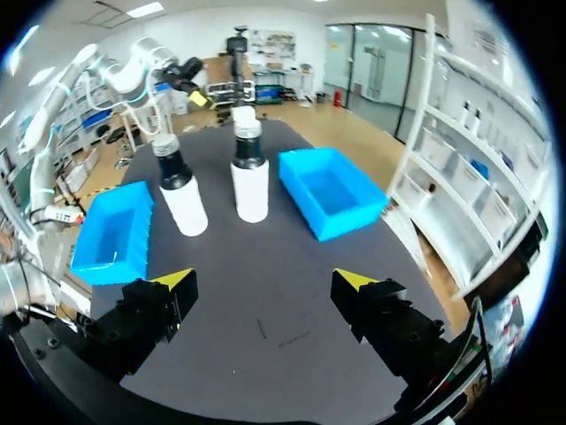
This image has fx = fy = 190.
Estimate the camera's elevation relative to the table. 0.295 m.
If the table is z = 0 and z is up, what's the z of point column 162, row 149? 0.188 m.
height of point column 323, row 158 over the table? 0.044 m.
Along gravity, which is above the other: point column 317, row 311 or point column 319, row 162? Point column 319, row 162.
